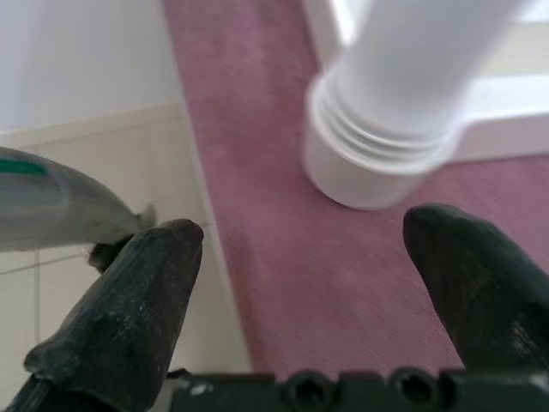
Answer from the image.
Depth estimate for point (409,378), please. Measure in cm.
about 5.6 cm
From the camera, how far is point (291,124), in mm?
about 170 mm
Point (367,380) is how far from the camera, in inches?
about 2.3 in
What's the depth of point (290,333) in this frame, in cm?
about 12.6 cm
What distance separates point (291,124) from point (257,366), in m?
about 0.107 m
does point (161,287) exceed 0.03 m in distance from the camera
yes
